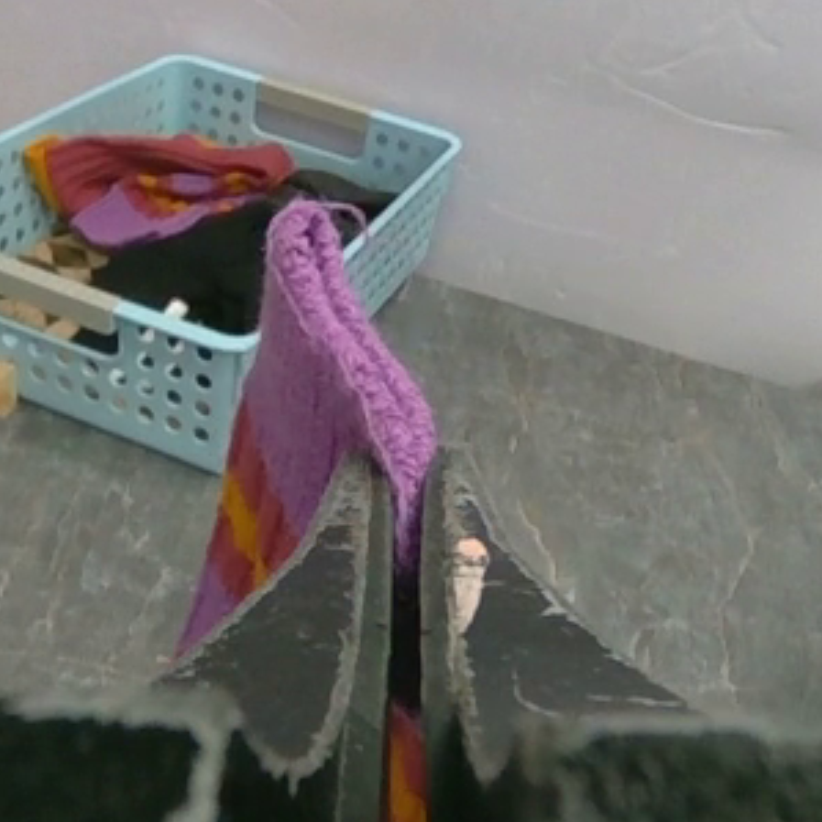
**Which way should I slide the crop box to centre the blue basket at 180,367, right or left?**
left

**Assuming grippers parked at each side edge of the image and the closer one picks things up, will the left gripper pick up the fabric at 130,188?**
yes

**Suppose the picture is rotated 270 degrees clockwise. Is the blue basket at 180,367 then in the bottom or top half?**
bottom

